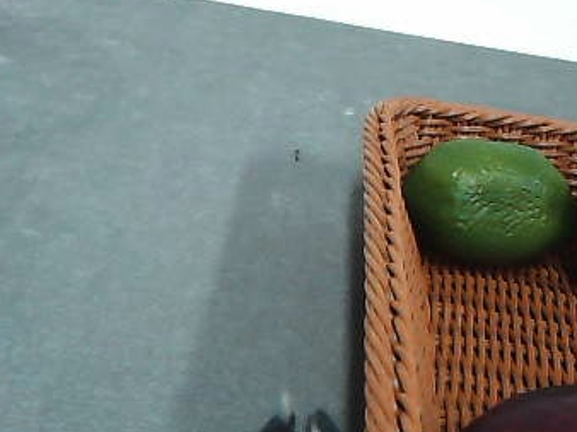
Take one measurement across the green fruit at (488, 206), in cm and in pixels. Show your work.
Physical size: about 5.7 cm
Endpoints: (488, 140), (488, 265)
Size in pixels = 265 - 140 = 125 px
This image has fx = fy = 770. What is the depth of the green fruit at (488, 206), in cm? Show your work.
Distance = focal length * physical size / size in pixels = 770 * 5.7 / 125 = 35.1 cm
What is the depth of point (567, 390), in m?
0.220
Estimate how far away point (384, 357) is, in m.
0.224
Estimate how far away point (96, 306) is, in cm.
32.4
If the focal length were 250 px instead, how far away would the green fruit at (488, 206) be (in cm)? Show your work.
Distance = focal length * physical size / size in pixels = 250 * 5.7 / 125 = 11.4 cm
